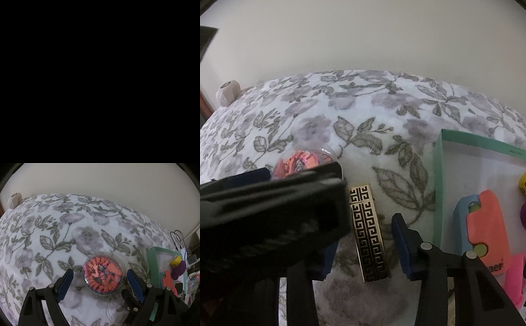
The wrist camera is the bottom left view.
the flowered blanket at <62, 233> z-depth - 6.1 inches
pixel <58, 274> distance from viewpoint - 4.6 inches
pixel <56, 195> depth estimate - 9.2 inches
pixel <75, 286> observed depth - 4.5 inches
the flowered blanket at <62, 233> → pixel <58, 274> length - 3.5 inches
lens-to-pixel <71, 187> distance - 9.6 inches
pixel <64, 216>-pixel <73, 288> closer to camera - pixel <73, 288>
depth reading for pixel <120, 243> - 6.8 inches
